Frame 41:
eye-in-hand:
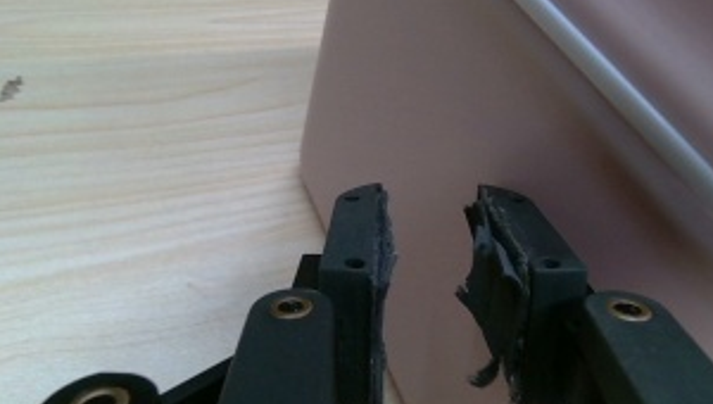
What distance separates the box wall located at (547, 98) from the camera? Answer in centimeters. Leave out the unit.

8.2

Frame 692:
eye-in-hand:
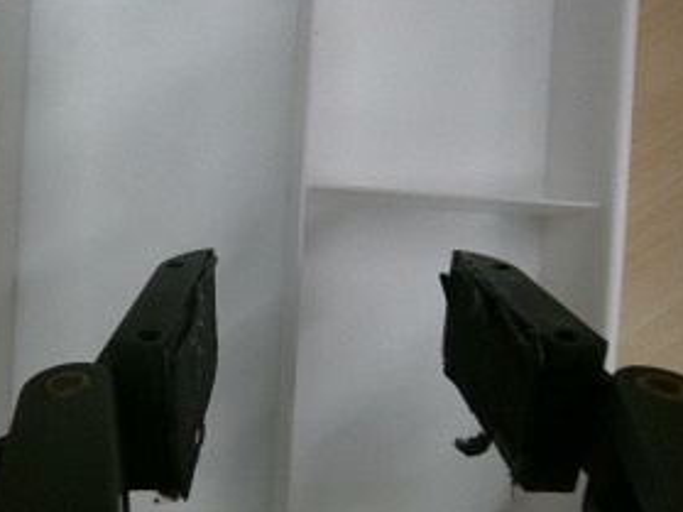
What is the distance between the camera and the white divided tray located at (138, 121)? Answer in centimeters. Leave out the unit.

14.1

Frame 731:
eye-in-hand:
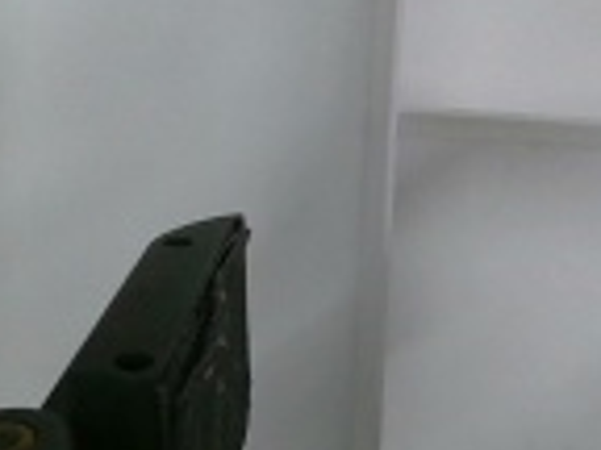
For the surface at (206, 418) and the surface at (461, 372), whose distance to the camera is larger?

surface at (461, 372)

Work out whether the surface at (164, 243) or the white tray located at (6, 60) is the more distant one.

white tray located at (6, 60)

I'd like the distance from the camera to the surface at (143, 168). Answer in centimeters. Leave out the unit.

14.8

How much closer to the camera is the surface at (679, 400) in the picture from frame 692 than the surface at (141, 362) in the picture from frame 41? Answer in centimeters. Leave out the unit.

8.9

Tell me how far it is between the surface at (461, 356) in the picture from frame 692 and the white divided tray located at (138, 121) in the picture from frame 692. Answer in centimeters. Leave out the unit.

10.3

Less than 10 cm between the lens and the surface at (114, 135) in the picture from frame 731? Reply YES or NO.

NO.

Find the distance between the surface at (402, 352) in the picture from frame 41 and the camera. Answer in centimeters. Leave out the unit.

16.1

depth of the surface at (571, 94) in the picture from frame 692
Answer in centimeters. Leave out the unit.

15.7

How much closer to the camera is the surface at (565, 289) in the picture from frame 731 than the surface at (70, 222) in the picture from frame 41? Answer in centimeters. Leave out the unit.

3.4

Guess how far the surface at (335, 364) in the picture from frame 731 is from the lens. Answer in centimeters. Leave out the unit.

14.8

